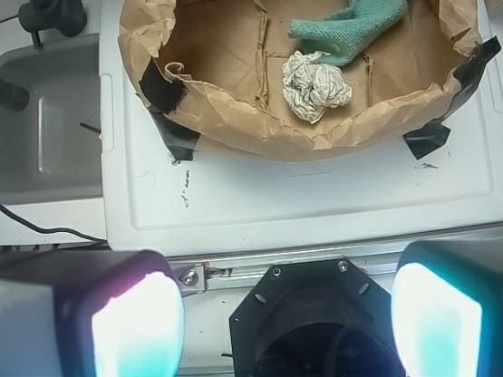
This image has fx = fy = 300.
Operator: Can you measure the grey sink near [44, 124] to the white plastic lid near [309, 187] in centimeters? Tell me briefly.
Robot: Somewhere around 34.6 cm.
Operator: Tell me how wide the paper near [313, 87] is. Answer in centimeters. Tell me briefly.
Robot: Just about 5.7 cm.
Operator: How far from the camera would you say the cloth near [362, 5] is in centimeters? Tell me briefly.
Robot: I'd estimate 28.0 cm.
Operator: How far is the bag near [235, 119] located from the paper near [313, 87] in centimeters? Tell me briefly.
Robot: Looks like 12.5 cm.
